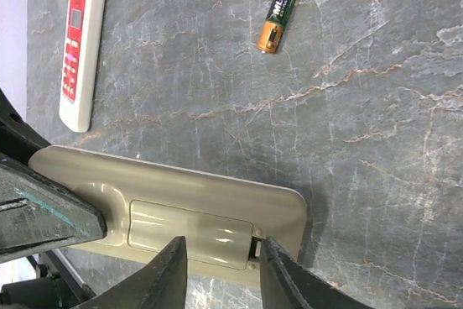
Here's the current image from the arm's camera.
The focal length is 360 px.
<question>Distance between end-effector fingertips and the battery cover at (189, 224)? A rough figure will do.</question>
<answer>2 centimetres.</answer>
